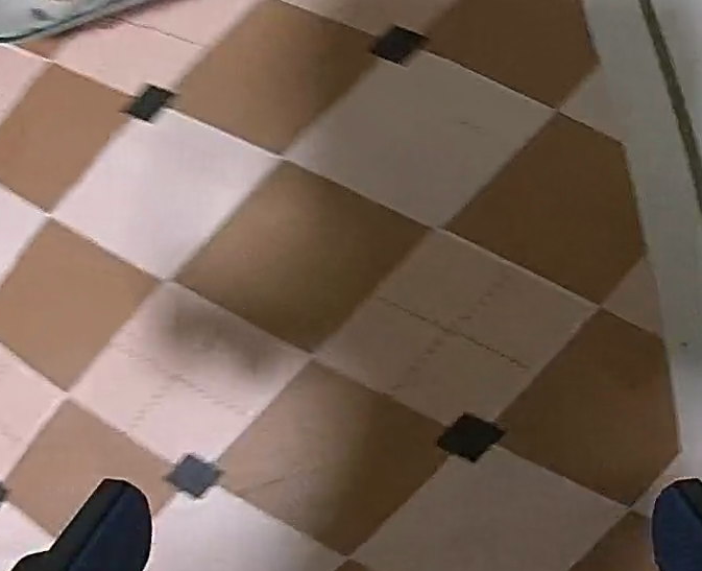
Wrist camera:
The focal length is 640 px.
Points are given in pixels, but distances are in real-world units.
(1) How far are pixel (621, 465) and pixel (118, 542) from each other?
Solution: 13.3cm
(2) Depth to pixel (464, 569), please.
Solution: 16.5cm
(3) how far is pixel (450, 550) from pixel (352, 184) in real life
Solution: 10.7cm
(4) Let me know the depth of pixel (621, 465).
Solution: 16.2cm
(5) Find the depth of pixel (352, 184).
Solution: 18.1cm
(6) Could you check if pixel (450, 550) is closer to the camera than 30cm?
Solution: Yes
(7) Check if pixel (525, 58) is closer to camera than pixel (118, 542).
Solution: No
